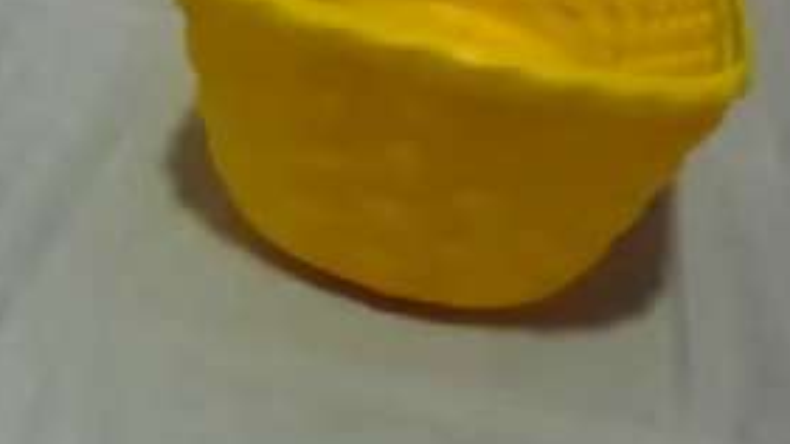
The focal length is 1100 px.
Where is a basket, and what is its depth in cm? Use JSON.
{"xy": [470, 77], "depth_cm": 28.3}
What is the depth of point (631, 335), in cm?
38.0
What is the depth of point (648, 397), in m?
0.363
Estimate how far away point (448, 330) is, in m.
0.362
